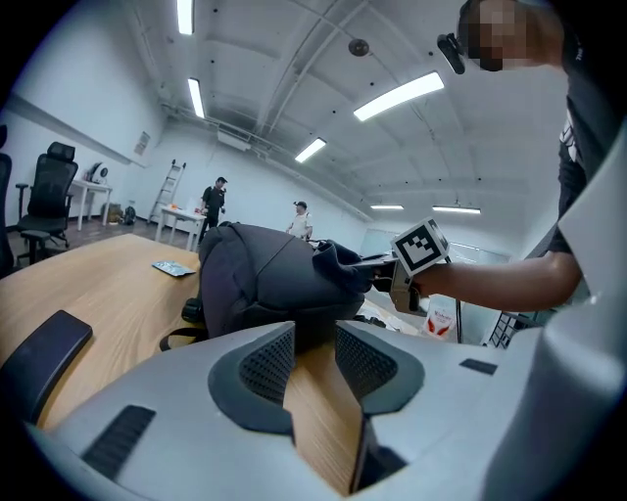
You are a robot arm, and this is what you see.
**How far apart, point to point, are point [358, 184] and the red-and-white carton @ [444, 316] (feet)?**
19.2 ft

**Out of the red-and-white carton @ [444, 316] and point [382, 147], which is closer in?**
the red-and-white carton @ [444, 316]

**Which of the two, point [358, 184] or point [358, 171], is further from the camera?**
point [358, 184]

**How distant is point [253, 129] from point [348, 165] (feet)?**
10.0 ft

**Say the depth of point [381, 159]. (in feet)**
11.4 ft

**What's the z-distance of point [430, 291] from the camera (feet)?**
0.7 ft

